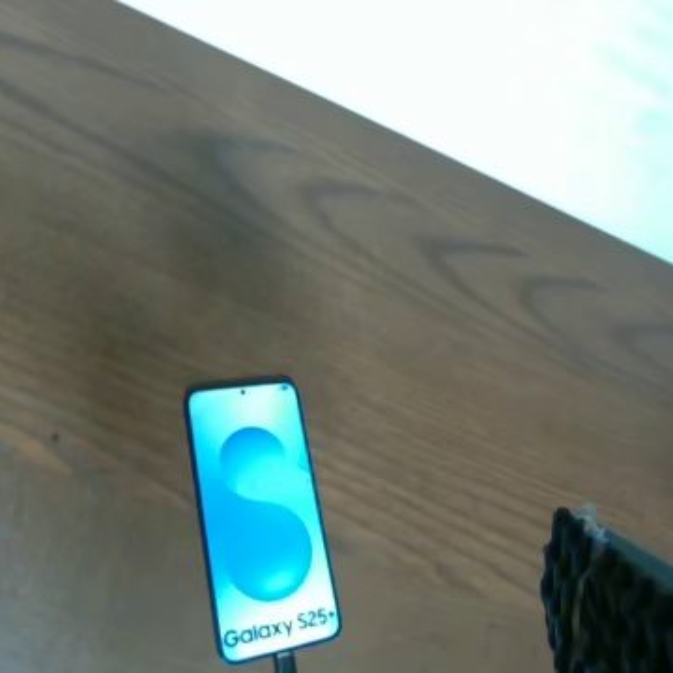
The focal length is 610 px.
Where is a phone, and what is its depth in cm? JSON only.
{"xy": [270, 571], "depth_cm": 35.6}
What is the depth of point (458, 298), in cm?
48.6
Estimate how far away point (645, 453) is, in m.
0.496
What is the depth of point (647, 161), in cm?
49.5
